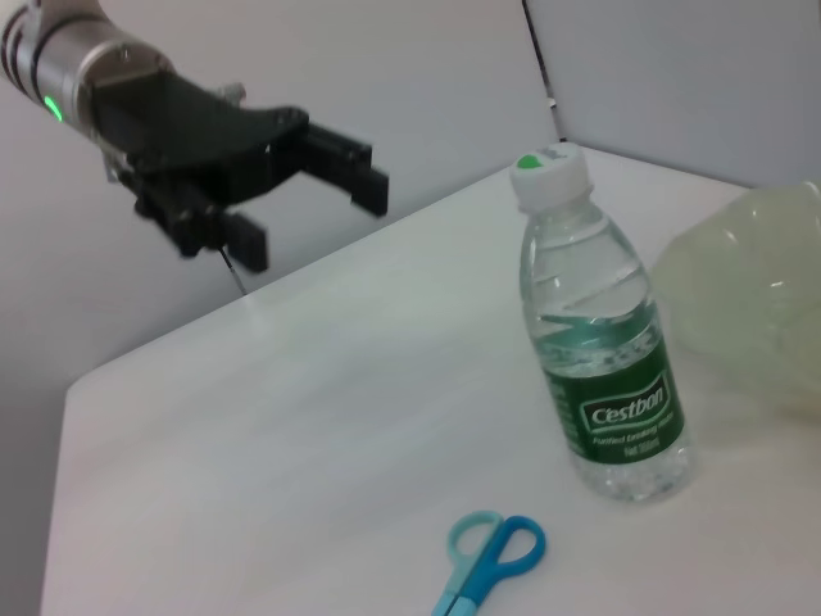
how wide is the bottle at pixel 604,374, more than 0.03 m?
Yes
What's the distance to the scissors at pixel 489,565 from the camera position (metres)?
As far as I can tell, the scissors at pixel 489,565 are 0.380 m from the camera.
